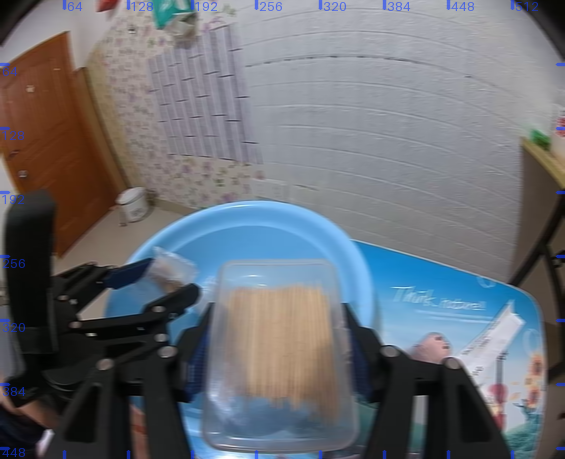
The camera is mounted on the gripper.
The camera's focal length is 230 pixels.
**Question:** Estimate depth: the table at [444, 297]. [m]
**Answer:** About 0.243 m

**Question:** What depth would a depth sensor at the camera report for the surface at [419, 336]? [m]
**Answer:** About 0.210 m

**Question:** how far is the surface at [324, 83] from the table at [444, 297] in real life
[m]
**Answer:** About 0.629 m

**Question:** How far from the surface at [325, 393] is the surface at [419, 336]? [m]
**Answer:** About 0.204 m

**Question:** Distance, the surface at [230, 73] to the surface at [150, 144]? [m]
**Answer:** About 0.842 m

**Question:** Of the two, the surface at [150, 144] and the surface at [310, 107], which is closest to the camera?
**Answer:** The surface at [310, 107]

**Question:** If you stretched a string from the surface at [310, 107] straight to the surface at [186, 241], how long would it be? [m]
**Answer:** About 0.589 m

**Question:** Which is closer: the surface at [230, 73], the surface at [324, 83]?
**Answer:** The surface at [324, 83]

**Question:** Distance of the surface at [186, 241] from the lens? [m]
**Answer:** About 0.272 m

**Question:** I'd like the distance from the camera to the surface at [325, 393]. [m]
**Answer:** About 0.076 m

